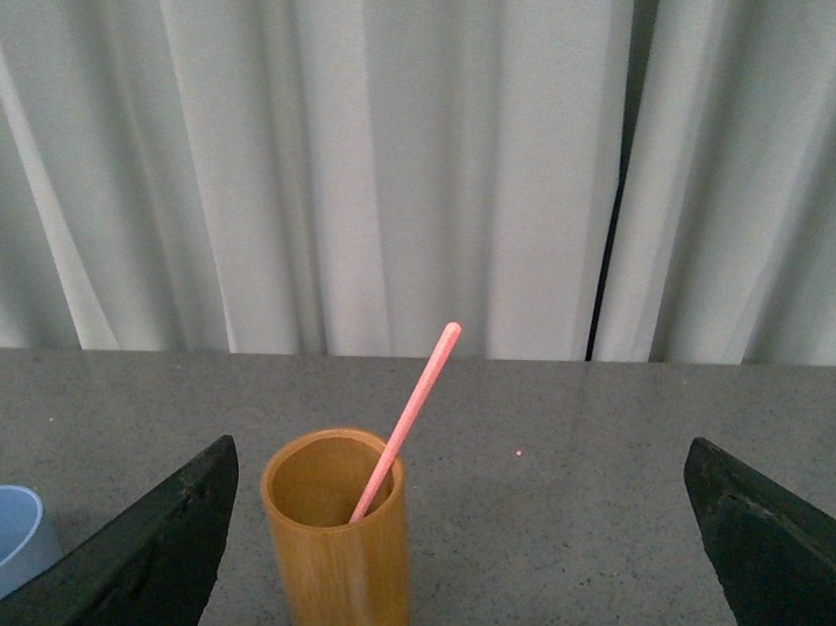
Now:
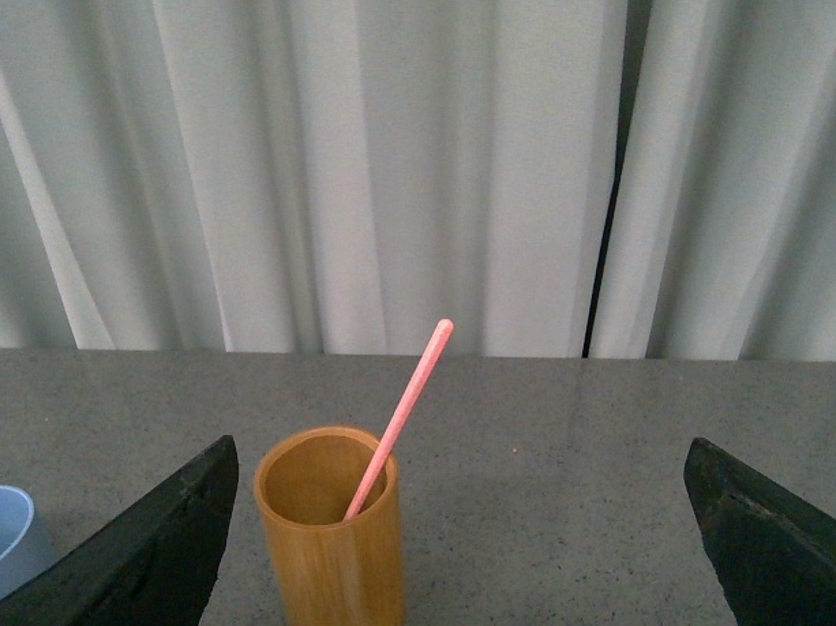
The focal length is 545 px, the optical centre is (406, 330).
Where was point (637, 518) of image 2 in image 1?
[641, 522]
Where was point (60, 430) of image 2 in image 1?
[65, 430]
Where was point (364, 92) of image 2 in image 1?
[371, 94]
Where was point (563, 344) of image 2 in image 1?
[567, 347]
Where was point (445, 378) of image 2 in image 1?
[448, 380]
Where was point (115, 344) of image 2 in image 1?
[119, 344]
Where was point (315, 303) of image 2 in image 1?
[319, 305]
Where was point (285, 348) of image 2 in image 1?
[289, 349]
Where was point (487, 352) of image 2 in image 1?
[490, 355]
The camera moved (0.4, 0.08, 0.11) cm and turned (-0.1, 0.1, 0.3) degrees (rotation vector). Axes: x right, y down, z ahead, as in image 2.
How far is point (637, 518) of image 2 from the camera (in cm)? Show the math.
In image 1: (641, 522)
Lens distortion: small
Without the rotation = (641, 522) rotated by (0.1, -0.1, -0.3) degrees = (641, 520)
Disparity in x = 641 − 637 = 4 px, too small to triangulate
Depth by eye ≈ 43.9 cm
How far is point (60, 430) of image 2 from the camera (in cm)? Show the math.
In image 1: (65, 430)
Lens distortion: small
Without the rotation = (65, 430) rotated by (0.1, -0.1, -0.3) degrees = (64, 431)
Disparity in x = 64 − 60 = 4 px, too small to triangulate
Depth by eye ≈ 54.9 cm
